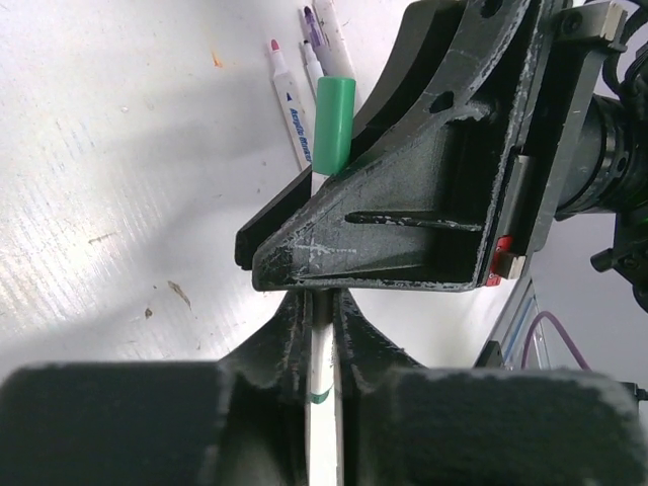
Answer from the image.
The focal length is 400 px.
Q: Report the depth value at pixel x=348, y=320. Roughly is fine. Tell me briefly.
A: About 11 centimeters from the camera.
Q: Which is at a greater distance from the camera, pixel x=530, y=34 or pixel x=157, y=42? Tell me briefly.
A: Pixel x=157, y=42 lies farther out.
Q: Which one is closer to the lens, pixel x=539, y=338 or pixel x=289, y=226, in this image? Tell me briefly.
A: Pixel x=289, y=226 sits closer.
